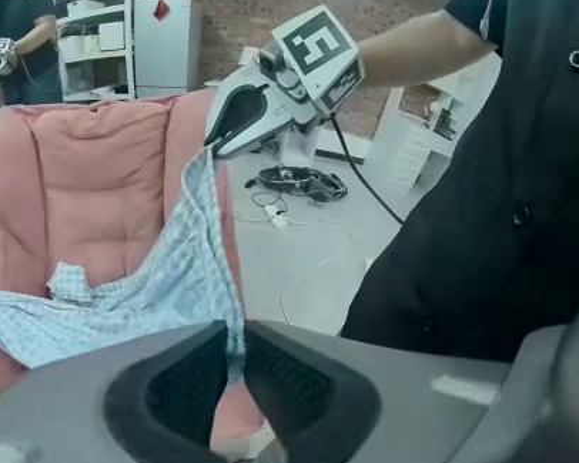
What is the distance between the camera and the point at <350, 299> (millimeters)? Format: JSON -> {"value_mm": 1188}
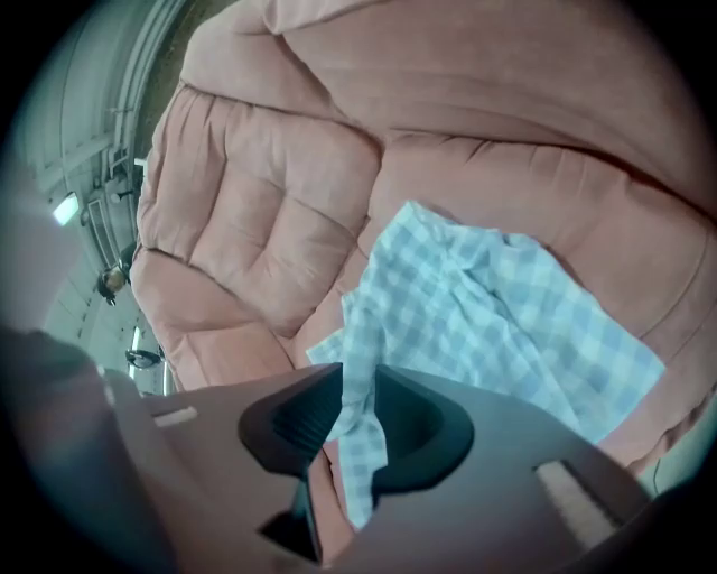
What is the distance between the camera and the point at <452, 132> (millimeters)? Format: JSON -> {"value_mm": 96}
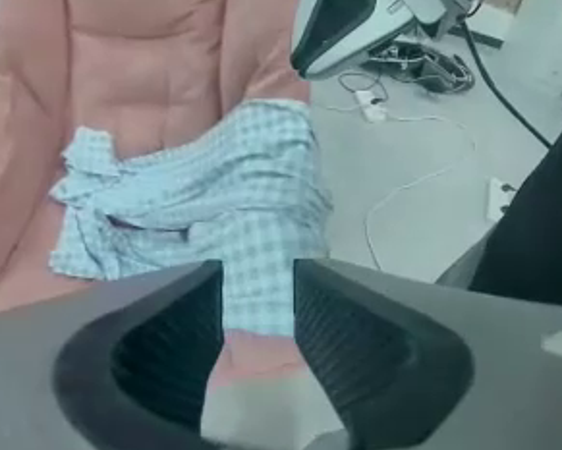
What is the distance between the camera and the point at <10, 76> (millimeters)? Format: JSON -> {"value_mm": 348}
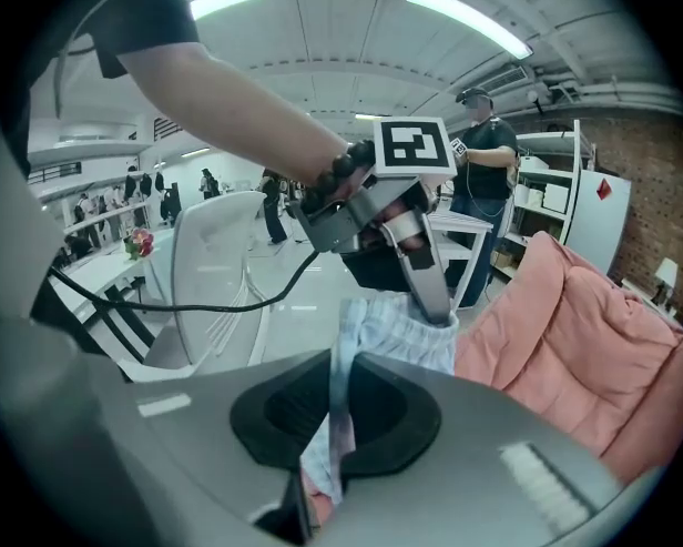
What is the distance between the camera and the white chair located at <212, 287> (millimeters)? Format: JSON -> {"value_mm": 363}
